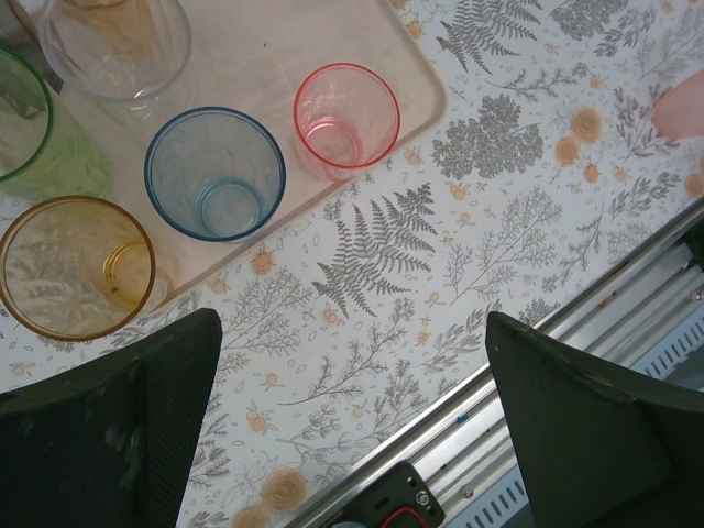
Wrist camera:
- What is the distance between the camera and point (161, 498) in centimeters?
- About 10.4 cm
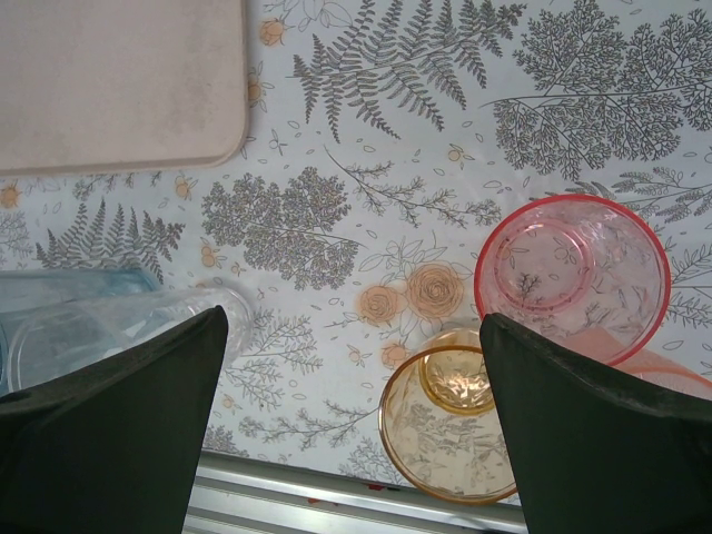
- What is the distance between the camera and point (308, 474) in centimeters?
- About 34.7 cm
